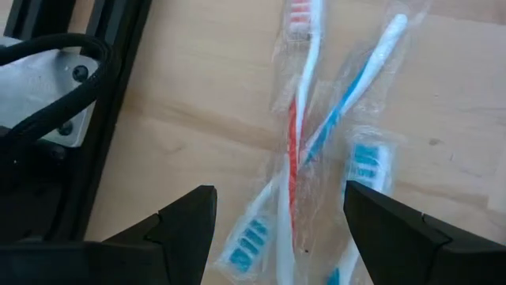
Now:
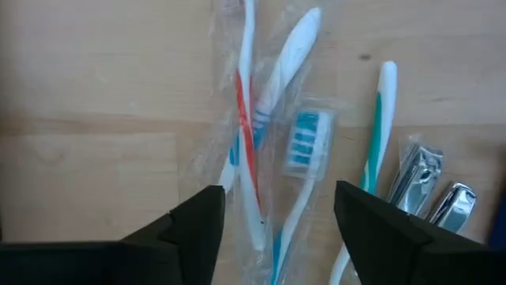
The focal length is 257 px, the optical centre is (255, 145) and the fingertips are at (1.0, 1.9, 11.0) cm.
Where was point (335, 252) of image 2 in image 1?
out of view
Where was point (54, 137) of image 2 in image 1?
[179, 128]
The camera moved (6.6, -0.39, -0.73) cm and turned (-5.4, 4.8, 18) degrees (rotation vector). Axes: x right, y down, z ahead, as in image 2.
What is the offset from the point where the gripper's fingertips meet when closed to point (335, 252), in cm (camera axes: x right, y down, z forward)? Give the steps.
Match in image 1: out of view, so can't triangulate
Depth by eye ≈ 14.7 cm
Right of the camera = (x - centre x) * depth / focal length = (335 - 255) * 14.7 / 257 = 4.6 cm
Down from the camera = (y - centre y) * depth / focal length = (252 - 145) * 14.7 / 257 = 6.1 cm
From the fingertips = (right, down, depth) - fingertips = (4.6, 6.1, 14.7) - (1.0, 1.9, 11.0) = (3.6, 4.2, 3.7) cm
Between the fingers? no
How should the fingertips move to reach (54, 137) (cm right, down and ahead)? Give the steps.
Match in image 1: (179, 128)
Lens distortion: small
Without the rotation = (179, 128) rotated by (5.4, -4.8, -18) degrees = (149, 132)
Shift in x = 149 - 54 = 95 px
Pixels from centre = 149 - 255 = -106 px
Depth = (focal length * move right - pixels from centre * move ahead) / shift = (257 * 6.6 - (-106) * (-0.73)) / 95 = (1696.2 - 77.38) / 95 = 1618.82 / 95 = 17.0 cm
Right of the camera = (x - centre x) * depth / focal length = (54 - 255) * 17.0 / 257 = -13.3 cm
Down from the camera = (y - centre y) * depth / focal length = (137 - 145) * 17.0 / 257 = -0.5 cm
From the fingertips = (right, down, depth) - fingertips = (-13.3, -0.5, 17.0) - (1.0, 1.9, 11.0) = (-14.3, -2.4, 6.0) cm
Between the fingers? no
